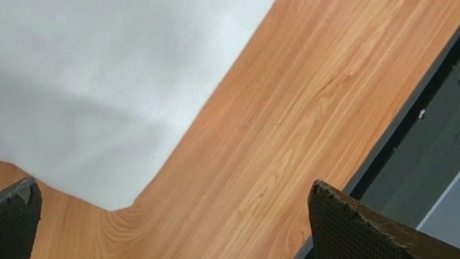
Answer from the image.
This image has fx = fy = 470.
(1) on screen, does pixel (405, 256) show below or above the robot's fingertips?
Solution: below
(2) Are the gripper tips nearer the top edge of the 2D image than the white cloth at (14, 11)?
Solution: no
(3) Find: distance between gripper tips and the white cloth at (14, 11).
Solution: 7.6 cm
